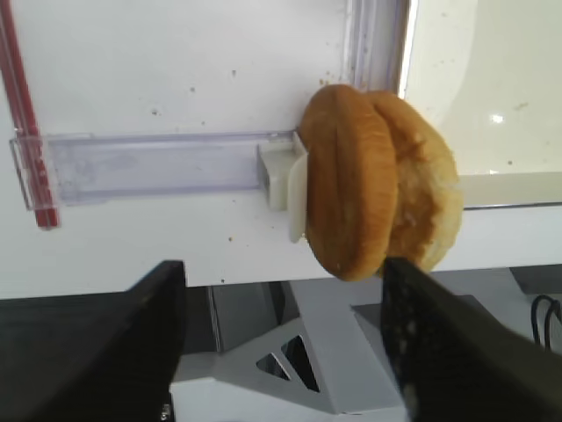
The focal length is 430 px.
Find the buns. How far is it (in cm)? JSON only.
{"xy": [378, 181], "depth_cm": 15.4}
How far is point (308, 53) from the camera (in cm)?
21.9
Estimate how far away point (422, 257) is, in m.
0.18
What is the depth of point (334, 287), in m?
0.56
